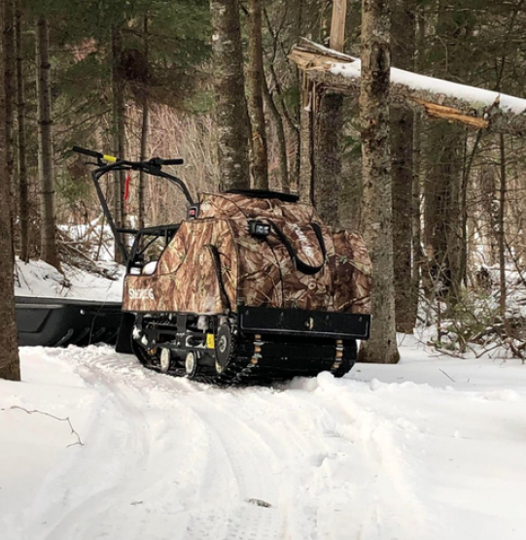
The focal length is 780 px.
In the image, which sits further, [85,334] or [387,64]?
[85,334]

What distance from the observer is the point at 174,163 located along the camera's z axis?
26.7 ft

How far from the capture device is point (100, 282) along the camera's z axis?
55.1ft

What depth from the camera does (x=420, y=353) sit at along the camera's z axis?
30.6ft

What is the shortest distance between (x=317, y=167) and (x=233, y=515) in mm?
6549

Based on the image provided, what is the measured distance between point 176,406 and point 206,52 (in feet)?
34.7

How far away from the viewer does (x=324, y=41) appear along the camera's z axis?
12885mm

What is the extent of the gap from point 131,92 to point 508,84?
318 inches

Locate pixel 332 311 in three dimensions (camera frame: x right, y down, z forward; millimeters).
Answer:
(568, 346, 6473)

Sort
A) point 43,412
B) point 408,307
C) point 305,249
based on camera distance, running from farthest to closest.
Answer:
point 408,307, point 305,249, point 43,412

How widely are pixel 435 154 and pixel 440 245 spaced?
149 cm

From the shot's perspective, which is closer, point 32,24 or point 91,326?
point 91,326

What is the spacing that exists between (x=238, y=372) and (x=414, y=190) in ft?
23.6

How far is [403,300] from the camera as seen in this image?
10749mm

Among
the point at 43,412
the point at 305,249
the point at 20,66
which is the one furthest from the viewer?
the point at 20,66

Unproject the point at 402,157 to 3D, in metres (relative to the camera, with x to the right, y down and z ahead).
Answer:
(1.87, -1.51, 10.82)

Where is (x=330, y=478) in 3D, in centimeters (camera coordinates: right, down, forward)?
(35, 107, 396)

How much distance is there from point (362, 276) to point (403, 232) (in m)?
4.17

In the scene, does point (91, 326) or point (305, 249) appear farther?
point (91, 326)

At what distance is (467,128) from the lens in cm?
1097

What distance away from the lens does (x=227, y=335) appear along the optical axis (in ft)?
21.1

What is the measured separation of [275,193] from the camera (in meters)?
6.95

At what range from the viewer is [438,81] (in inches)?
317
